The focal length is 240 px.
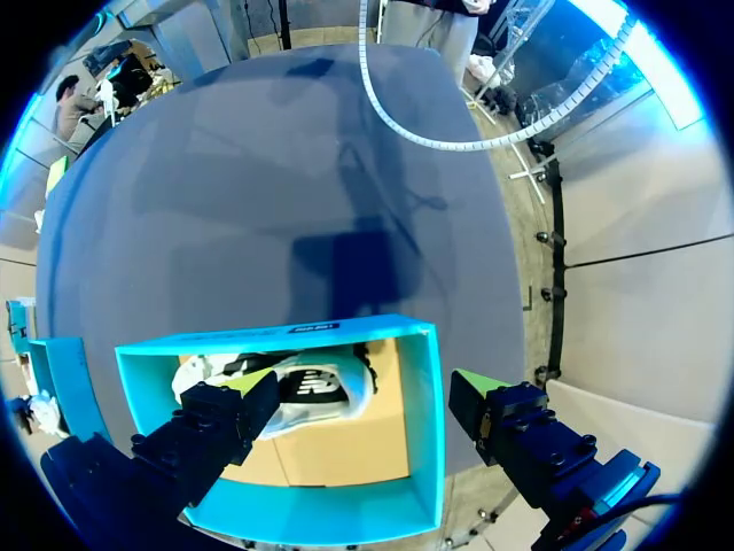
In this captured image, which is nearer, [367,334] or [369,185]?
[367,334]

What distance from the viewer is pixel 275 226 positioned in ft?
1.10

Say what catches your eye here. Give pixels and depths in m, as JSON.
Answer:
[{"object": "shoe", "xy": [305, 387], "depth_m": 0.266}]

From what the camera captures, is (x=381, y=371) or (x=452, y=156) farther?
(x=452, y=156)

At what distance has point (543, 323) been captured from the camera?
121.0 cm

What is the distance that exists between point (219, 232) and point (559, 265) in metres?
1.70

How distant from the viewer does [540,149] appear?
1266 millimetres

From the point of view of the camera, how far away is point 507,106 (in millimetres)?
1231

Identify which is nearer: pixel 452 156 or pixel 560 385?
pixel 452 156

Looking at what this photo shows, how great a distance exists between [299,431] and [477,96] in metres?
2.03

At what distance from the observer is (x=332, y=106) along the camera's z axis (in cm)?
36.2

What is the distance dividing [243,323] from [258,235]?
13.1 cm

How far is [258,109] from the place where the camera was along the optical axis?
34.9 cm

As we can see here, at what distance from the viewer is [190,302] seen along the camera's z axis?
1.028ft

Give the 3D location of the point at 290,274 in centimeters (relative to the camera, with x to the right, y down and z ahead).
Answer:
(-10.5, -0.9, 33.3)

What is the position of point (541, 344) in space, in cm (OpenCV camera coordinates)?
(112.0, 40.4, 120.2)

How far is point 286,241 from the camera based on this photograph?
336 millimetres

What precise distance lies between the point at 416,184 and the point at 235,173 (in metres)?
0.30
